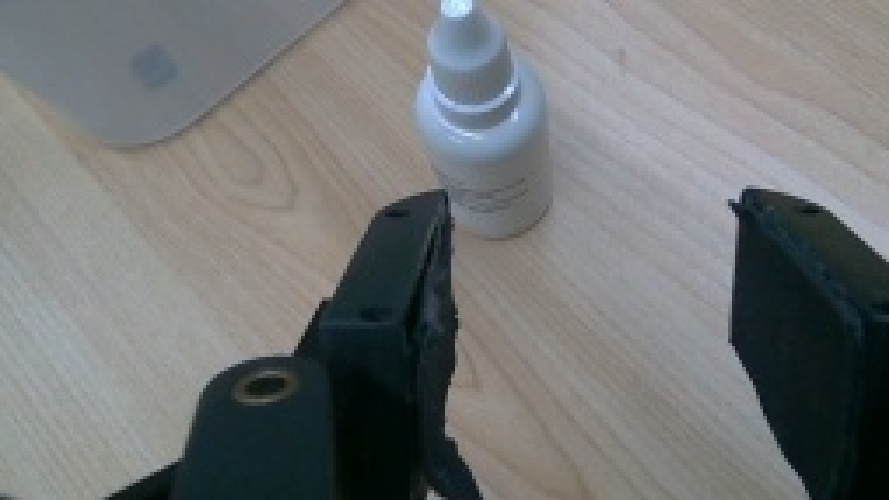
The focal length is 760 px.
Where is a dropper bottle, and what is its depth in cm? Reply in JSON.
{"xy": [484, 127], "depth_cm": 16.6}
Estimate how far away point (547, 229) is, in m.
0.21
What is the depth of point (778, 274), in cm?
8.8
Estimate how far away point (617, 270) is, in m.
0.21
